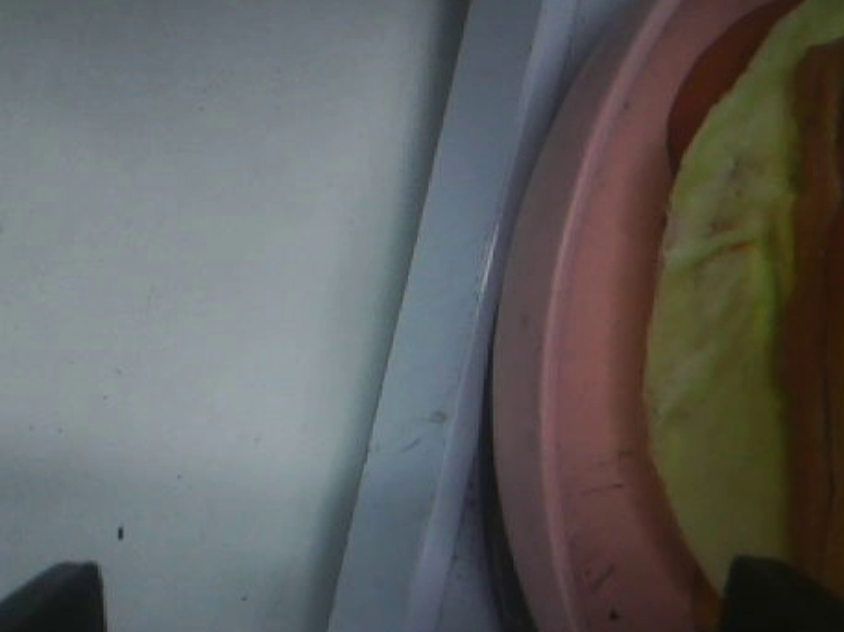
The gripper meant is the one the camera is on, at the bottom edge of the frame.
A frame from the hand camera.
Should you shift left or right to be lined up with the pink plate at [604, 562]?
Right.

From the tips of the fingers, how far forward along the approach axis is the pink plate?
65 mm.

